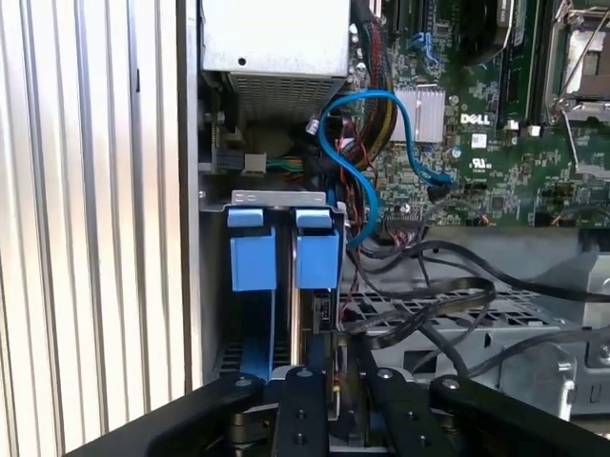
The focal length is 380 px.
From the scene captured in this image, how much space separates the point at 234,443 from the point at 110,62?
0.32m

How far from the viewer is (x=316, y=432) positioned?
0.249 ft

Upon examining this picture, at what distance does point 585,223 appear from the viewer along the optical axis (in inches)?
13.55

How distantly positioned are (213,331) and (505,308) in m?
0.23

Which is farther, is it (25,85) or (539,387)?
(25,85)

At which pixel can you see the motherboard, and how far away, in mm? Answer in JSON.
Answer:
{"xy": [487, 143], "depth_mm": 325}

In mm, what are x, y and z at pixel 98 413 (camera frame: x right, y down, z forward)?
(-187, 164, 339)

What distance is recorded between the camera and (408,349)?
25.8 centimetres

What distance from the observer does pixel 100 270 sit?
32.5cm

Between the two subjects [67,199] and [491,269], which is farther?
[491,269]

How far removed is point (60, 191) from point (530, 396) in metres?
0.38

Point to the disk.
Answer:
(322,328)

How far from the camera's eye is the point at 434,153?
32.0 centimetres

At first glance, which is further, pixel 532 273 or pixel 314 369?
pixel 532 273

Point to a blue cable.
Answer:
(371, 206)

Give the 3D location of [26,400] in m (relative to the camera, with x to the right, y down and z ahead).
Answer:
(-0.244, 0.147, 0.327)

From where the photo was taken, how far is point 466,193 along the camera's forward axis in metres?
0.33

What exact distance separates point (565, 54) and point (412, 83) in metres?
0.14

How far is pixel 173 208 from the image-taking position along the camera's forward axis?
328mm

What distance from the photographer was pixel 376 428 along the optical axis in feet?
0.28
